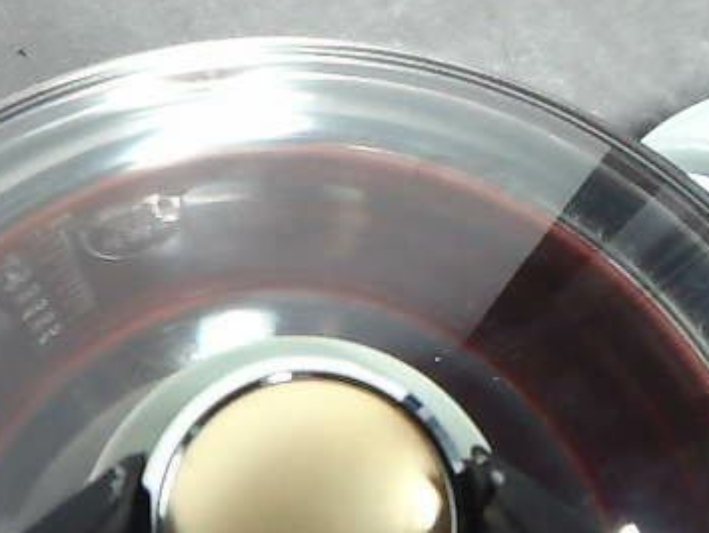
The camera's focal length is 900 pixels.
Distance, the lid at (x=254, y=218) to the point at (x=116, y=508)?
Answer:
12.5 centimetres.
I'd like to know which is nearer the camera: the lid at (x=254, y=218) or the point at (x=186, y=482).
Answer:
The point at (x=186, y=482).
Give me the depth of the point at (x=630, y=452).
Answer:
22.5 centimetres.
